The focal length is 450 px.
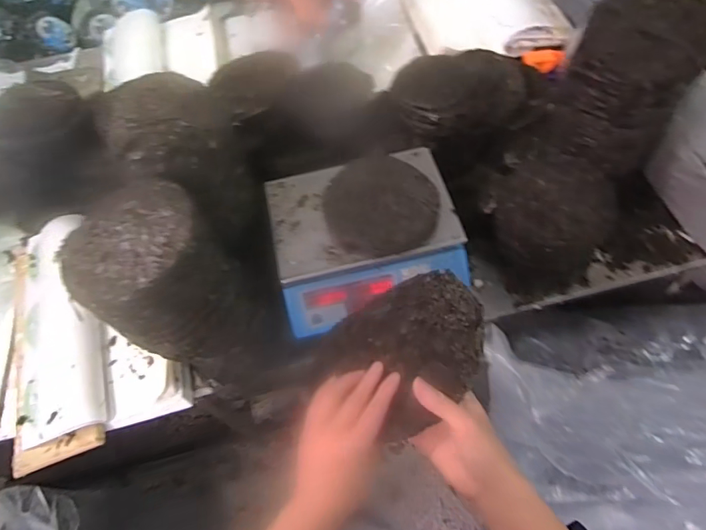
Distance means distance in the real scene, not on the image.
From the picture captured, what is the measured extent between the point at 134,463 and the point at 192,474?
0.19 meters

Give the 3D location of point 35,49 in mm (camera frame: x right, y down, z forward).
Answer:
(-1225, -831, 1740)

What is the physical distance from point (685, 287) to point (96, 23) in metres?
2.22

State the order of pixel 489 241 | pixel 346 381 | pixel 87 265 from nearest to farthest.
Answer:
pixel 346 381, pixel 87 265, pixel 489 241

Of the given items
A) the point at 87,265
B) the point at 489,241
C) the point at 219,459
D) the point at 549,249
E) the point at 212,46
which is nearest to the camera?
the point at 87,265

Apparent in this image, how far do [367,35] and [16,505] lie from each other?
4.625 ft

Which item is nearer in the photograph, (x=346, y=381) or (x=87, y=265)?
(x=346, y=381)

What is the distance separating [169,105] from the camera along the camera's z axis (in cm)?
71.0

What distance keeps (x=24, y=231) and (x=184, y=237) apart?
0.75 m

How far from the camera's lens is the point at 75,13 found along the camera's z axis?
1.89m

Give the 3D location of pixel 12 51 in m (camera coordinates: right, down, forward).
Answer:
(-1.289, -0.808, 1.708)

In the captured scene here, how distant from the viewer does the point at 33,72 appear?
1.36m

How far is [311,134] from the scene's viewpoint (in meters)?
1.00

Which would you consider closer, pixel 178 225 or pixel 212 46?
pixel 178 225

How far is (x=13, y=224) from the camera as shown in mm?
1107

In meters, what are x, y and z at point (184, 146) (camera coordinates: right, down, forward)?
(-0.253, -0.178, 0.676)

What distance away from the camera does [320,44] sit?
125.6cm

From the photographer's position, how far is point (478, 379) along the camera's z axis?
42.7cm

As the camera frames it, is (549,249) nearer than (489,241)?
Yes

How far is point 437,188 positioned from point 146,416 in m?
0.68

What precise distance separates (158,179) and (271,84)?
1.332 feet

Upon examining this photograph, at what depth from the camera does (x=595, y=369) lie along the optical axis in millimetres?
881

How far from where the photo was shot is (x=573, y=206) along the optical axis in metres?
0.82
